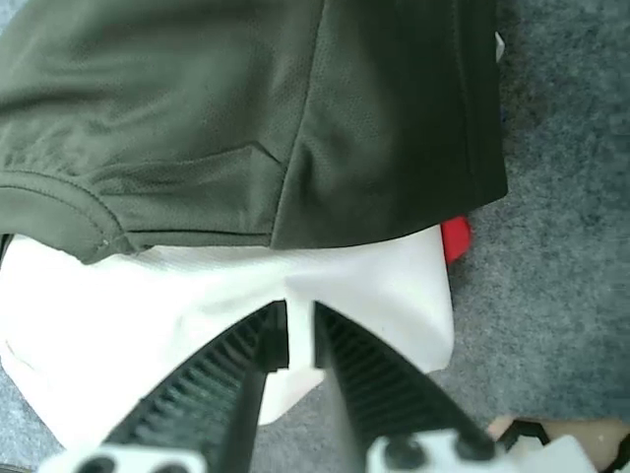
Identify the one closer to the camera: pixel column 550, row 410 or the white shirt at pixel column 148, row 315. -> The white shirt at pixel column 148, row 315.
Identify the one closer to the camera: pixel column 296, row 157 or pixel column 423, row 251. -> Pixel column 296, row 157.
Identify the one closer to the camera: pixel column 171, row 259 or pixel column 457, row 326. -> Pixel column 171, row 259.
Identify the one closer to the camera: pixel column 505, row 226 or pixel column 498, row 192. -> Pixel column 498, row 192.
